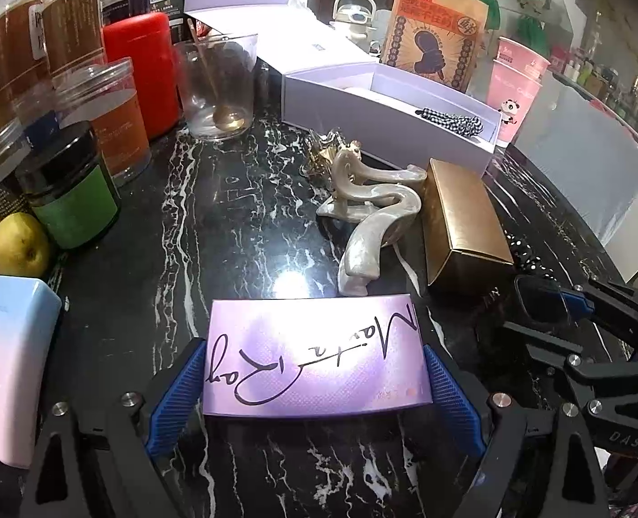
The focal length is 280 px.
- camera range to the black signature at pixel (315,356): 10.2 cm
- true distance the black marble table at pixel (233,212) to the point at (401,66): 39.0 cm
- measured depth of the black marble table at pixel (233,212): 19.1 cm
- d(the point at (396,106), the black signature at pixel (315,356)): 39.9 cm
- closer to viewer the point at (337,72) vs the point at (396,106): the point at (337,72)
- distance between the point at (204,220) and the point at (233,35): 16.8 cm
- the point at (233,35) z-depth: 17.5 cm
